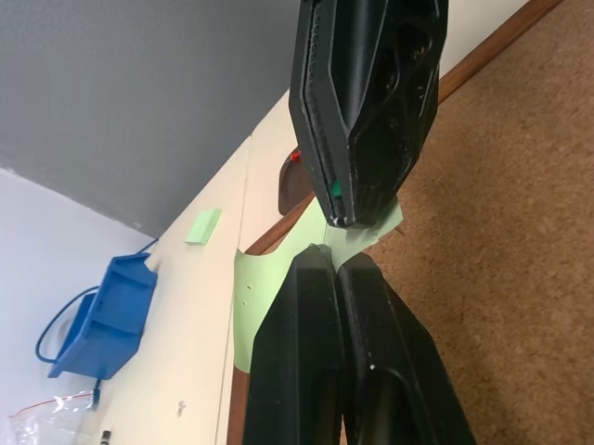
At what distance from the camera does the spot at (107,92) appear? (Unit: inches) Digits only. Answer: 24.2
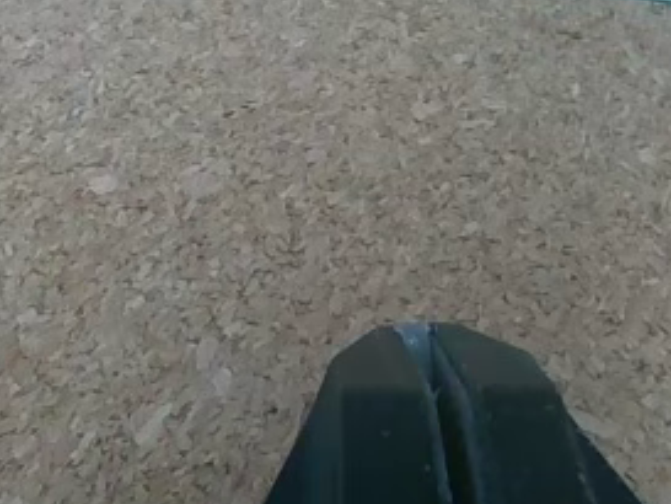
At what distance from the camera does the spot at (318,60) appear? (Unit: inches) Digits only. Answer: 5.4
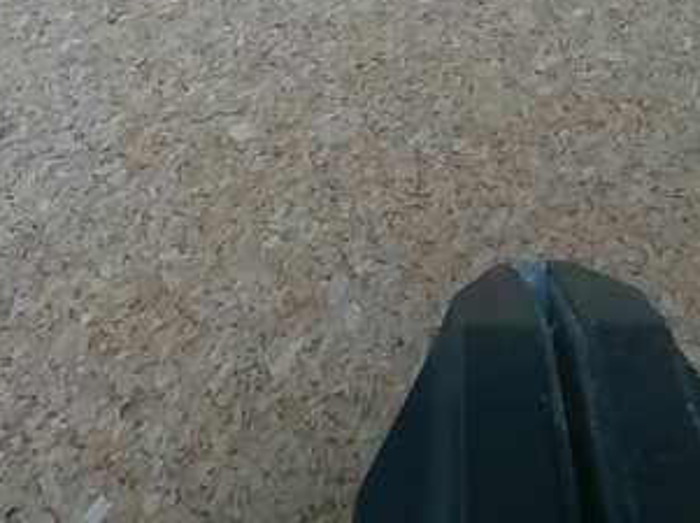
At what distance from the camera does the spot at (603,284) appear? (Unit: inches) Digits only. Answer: 3.6
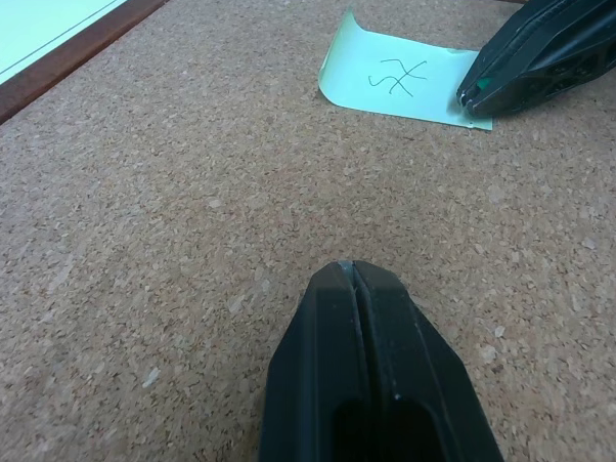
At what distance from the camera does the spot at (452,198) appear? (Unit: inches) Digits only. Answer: 4.8
